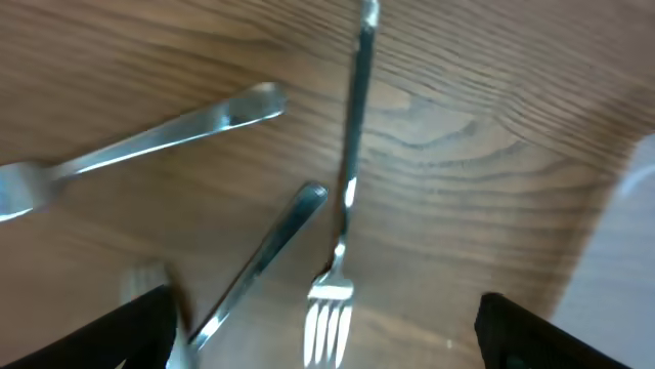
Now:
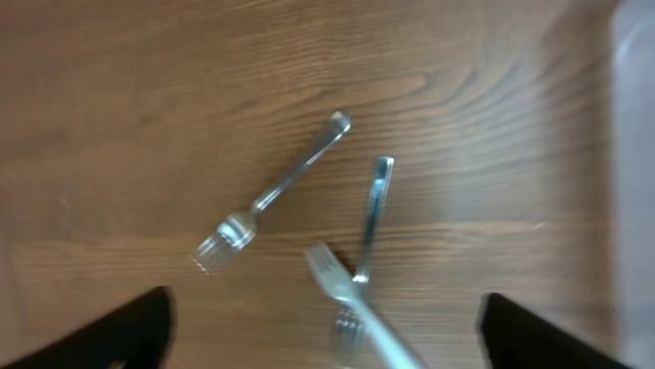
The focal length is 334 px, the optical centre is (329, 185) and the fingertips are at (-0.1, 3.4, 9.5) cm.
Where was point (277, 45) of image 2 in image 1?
out of view
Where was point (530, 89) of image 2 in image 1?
[519, 182]
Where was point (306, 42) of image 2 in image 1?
out of view
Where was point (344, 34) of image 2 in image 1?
out of view
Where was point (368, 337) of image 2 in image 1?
out of view
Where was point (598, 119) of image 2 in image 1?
[566, 249]
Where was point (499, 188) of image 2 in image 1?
[430, 284]
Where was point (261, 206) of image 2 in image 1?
[78, 170]
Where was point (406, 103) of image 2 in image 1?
[372, 121]
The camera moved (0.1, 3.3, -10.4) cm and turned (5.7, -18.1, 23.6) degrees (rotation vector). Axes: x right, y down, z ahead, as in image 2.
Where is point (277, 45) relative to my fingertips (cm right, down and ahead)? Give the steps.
Match in image 1: out of view, so can't triangulate
Estimated depth ≈ 29.5 cm
Right of the camera = (x - centre x) * depth / focal length = (277 - 329) * 29.5 / 334 = -4.6 cm
Down from the camera = (y - centre y) * depth / focal length = (45 - 185) * 29.5 / 334 = -12.4 cm
From the fingertips = (right, down, depth) - fingertips = (-4.6, -12.4, 29.5) - (-0.1, 3.4, 9.5) = (-4.5, -15.8, 20.0) cm
Is that point where the fingertips would close? no
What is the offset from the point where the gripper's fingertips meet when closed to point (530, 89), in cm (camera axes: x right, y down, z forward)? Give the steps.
Match in image 1: (519, 182)
Lens distortion: small
Corrected for the turn = (519, 182) rotated by (-5.7, 18.1, -23.6) degrees = (673, 96)
Shift in x = 673 - 530 = 143 px
Pixels from centre = 673 - 329 = 344 px
Depth = (focal length * move right - pixels from centre * move ahead) / shift = (334 * 0.1 - 344 * (-10.4)) / 143 = (33.4 - (-3577.6)) / 143 = 3611 / 143 = 25.3 cm
Right of the camera ≈ 15.5 cm
Down from the camera ≈ -7.3 cm
From the fingertips = (right, down, depth) - fingertips = (15.5, -7.3, 25.3) - (-0.1, 3.4, 9.5) = (15.6, -10.7, 15.8) cm
Is that point where the fingertips would close? no
